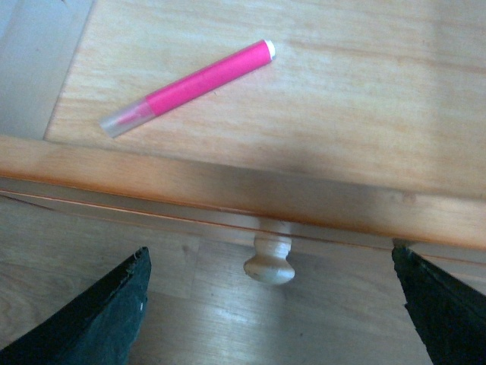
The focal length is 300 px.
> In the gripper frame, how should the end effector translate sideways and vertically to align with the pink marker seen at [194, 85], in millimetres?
42 mm to the left, 26 mm up.
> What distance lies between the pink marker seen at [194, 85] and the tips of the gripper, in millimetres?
143 mm.
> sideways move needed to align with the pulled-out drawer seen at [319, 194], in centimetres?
1.4 cm to the right.
